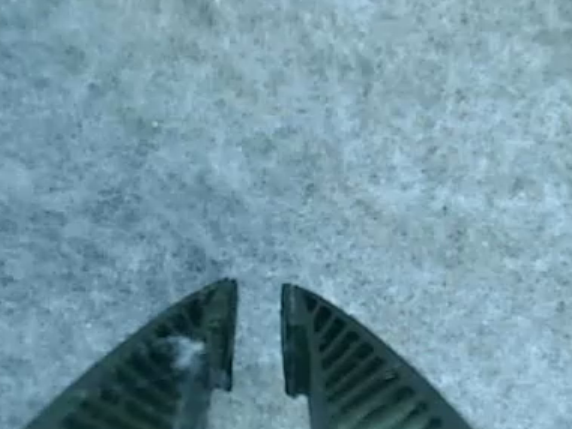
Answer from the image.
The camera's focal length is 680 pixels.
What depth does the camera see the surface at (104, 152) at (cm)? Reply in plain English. Somewhere near 13.4 cm.
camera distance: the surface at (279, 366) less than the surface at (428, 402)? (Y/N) N
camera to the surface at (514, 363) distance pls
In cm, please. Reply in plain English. Somewhere near 13.7 cm.
